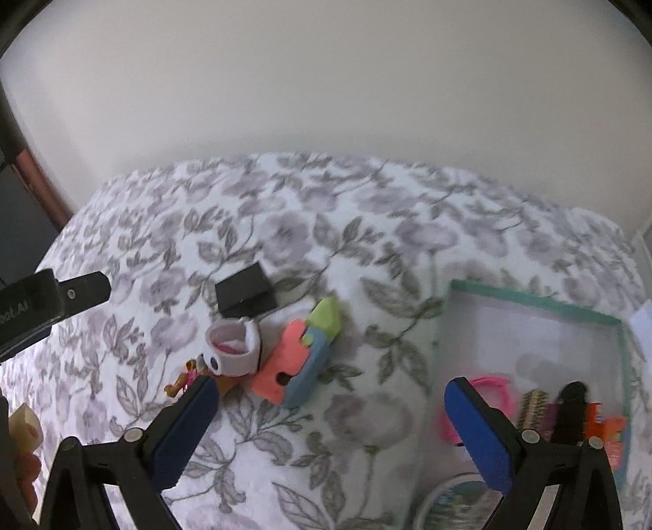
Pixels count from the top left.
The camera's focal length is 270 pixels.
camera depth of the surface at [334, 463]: 16 cm
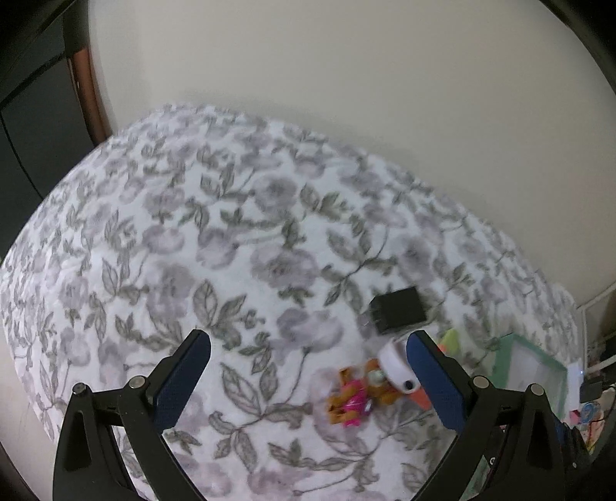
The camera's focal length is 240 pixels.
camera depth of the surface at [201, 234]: 27 cm
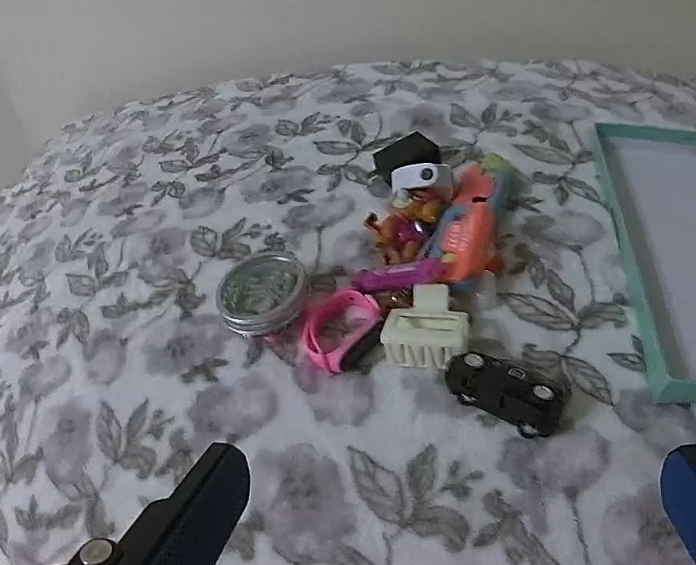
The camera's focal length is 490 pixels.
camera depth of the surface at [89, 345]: 39 cm
